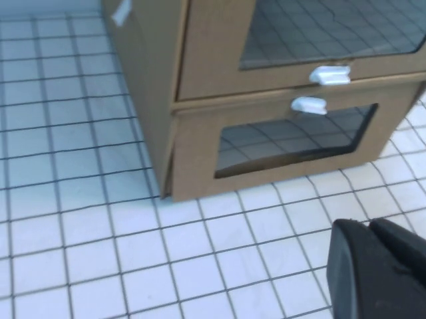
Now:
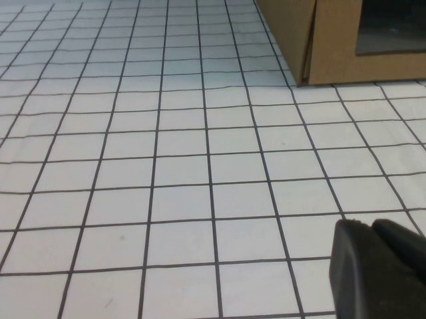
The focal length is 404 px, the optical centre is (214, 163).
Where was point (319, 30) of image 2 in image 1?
[178, 166]
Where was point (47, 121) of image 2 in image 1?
out of view
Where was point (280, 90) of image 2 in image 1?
[143, 207]
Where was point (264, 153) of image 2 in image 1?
[131, 315]
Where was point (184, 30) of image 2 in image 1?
[25, 93]
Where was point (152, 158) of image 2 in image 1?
out of view
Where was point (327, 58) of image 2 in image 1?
[188, 182]
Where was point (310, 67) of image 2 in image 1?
[172, 190]
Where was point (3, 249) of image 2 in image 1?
out of view
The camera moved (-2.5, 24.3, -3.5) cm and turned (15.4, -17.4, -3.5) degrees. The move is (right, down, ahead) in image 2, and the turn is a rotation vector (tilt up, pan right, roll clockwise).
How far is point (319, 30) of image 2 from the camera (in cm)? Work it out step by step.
In image 1: (178, 166)
Lens distortion: small
Without the rotation = (178, 166) rotated by (-15.4, 17.4, 3.5) degrees = (300, 281)
Shift in y = 281 − 30 = 251 px
Pixels from centre = 281 − 163 = 118 px
Depth = (focal length × move down − pixels from centre × move ahead) ÷ shift = (404 × 24.3 − 118 × (-3.5)) ÷ 251 = (9817.2 − (-413)) ÷ 251 = 10230.2 ÷ 251 = 40.8 cm
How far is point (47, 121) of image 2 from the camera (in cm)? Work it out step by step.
In image 1: out of view, so can't triangulate
Depth by eye ≈ 41.3 cm
